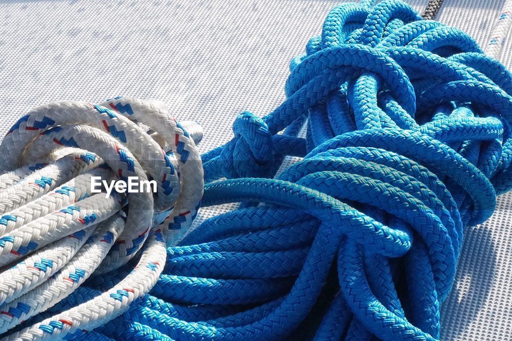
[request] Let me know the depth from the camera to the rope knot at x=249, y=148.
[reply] 62.7 centimetres
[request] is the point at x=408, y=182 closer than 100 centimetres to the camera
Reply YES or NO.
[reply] YES
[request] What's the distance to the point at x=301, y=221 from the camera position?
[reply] 57.2 centimetres
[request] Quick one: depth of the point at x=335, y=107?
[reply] 63.5 centimetres
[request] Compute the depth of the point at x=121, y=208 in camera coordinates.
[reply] 56.2 centimetres
